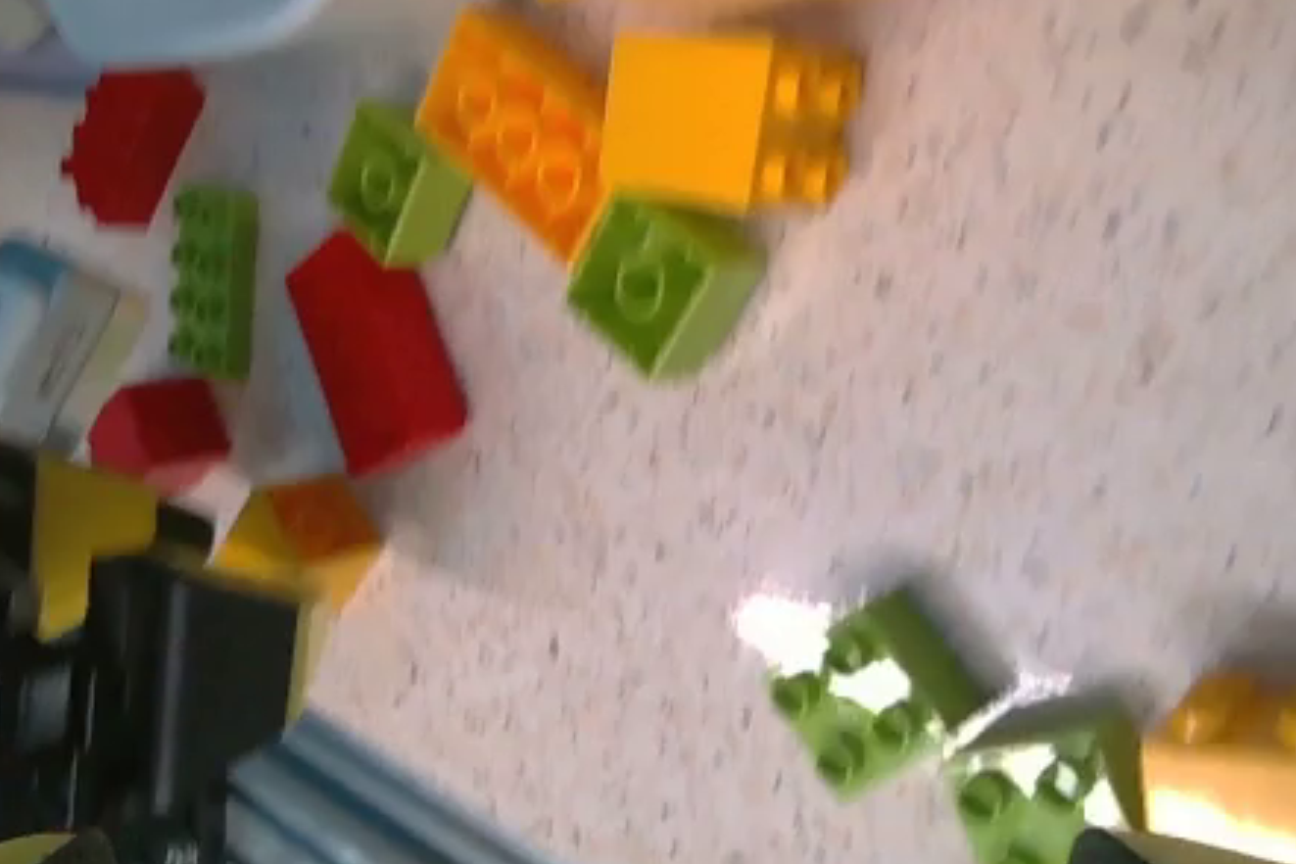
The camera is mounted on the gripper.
**Question:** Dragging the mouse pointer from the yellow brick at [727, 124] to the small lime-green studded plastic brick at [401, 198] in this image, which way would it move, right or left?
**Answer:** left

**Question:** Turn this photo 90° to the right: does the yellow brick at [727, 124] end up above or below the green brick at [218, 221]?
**Answer:** below

**Question:** If I poke the green brick at [218, 221] on its left side, will it slide toward the centre of the photo?
**Answer:** yes

